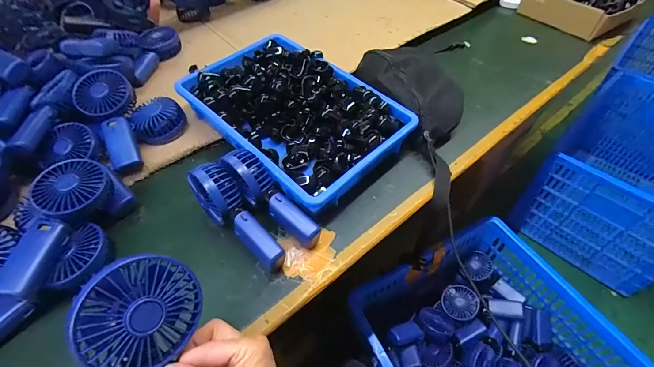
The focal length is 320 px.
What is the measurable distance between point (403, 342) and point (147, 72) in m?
0.810

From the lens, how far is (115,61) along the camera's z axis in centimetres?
58.1

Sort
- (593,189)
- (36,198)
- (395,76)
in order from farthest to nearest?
(593,189) > (395,76) > (36,198)

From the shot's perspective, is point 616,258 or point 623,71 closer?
point 616,258

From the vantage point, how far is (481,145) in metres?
0.556

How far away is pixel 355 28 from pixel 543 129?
1.278m

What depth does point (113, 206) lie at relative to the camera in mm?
458

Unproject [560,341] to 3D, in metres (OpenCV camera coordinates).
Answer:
(0.562, 0.382, 0.762)

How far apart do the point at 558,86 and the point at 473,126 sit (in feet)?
0.757

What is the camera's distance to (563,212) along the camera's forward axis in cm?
105.6

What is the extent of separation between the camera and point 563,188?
1.016m

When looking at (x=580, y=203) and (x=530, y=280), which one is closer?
(x=530, y=280)

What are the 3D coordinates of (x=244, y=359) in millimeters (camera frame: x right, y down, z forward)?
(-68, 145, 261)

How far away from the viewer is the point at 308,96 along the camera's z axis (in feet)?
1.843

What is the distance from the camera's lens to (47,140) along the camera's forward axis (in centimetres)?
47.7

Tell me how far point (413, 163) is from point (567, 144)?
1320mm

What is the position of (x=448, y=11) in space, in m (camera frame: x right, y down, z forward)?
(0.297, -0.422, 0.775)

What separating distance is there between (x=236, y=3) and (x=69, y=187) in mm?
717

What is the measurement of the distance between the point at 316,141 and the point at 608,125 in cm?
145.1

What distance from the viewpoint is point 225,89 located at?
21.96 inches

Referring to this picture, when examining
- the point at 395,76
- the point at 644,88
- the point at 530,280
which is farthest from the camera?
the point at 644,88

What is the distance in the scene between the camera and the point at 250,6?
2.917ft
